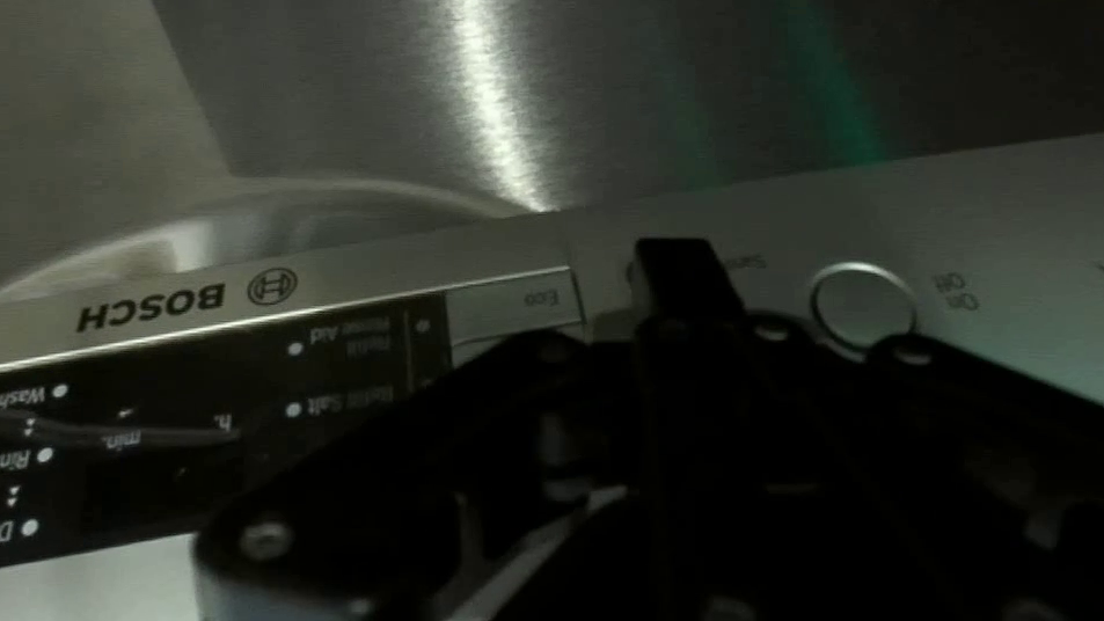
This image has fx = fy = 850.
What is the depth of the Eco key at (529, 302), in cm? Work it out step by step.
True span ≈ 2.8 cm
Opposite edges: (448, 317), (575, 295)
Span in the image = √((575 - 448)² + (317 - 295)²) = 129 px
Depth = focal length × true span / span in the image = 850 × 2.8 / 129 = 18.4 cm
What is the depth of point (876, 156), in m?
0.24
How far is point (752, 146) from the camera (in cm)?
24.6
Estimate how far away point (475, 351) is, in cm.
17.8
